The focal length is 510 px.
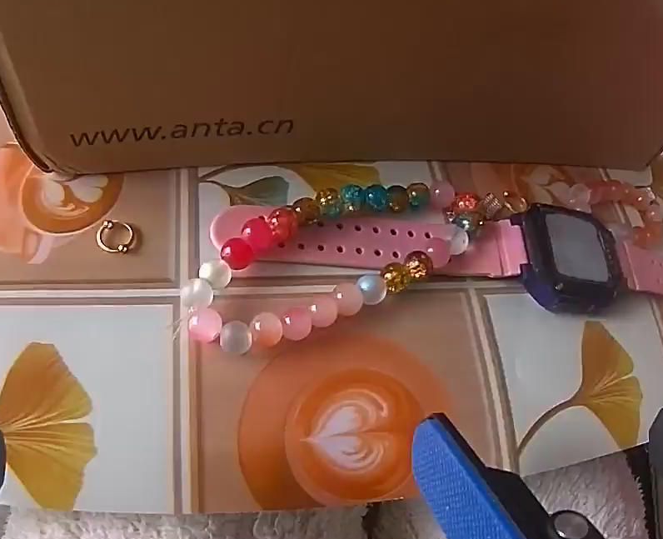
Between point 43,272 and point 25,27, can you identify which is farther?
point 43,272

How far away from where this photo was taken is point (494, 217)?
198 mm

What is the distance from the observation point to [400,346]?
0.164m

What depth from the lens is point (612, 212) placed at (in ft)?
0.703

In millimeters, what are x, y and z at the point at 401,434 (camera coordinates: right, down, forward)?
(23, 50, 151)

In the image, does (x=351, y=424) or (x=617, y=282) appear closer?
(x=351, y=424)

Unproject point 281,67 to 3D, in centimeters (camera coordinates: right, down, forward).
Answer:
(-1.3, -6.2, 14.7)

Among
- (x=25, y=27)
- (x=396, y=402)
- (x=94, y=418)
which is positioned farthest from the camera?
(x=396, y=402)

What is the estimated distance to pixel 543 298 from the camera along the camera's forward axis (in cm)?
17.9

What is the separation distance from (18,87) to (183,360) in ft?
0.326

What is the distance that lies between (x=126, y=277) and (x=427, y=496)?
113 mm

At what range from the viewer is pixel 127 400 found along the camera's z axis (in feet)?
0.450

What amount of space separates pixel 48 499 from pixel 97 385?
0.038 meters

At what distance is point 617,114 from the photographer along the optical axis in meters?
0.195

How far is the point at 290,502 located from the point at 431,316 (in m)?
0.077

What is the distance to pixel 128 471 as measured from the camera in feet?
0.420

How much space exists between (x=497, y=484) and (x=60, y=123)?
15.9cm

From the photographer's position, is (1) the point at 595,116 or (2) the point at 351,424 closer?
(2) the point at 351,424

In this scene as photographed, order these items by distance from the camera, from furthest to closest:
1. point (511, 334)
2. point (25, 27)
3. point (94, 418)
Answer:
point (511, 334)
point (94, 418)
point (25, 27)

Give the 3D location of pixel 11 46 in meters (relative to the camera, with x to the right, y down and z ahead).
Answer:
(-0.086, -0.065, 0.112)

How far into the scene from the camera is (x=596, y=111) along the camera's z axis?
0.631ft

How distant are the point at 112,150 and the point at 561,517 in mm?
169

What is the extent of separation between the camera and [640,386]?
17.9 cm
